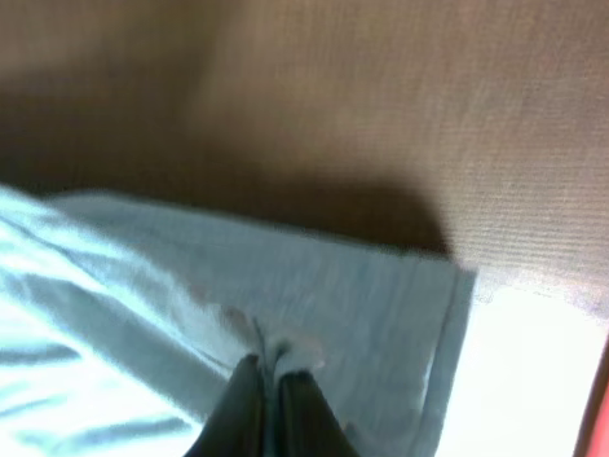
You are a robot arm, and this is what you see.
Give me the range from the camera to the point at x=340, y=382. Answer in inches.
It's 8.0 in away.

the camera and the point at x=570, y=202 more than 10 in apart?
no

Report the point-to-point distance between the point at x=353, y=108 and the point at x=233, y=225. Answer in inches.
3.0 in

